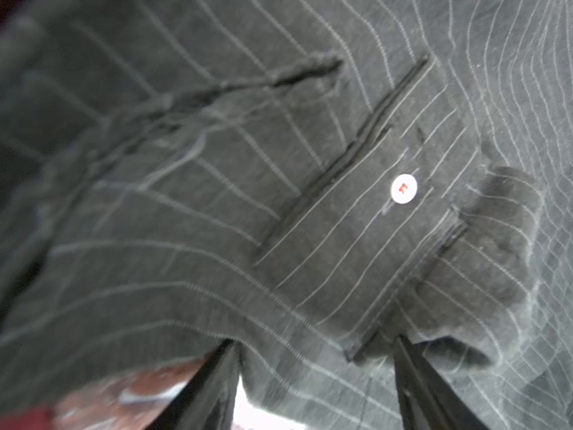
Would you say the white button seen at <403, 189> is less than 3.4 cm from the gripper's fingertips?
A: No
B: Yes
A
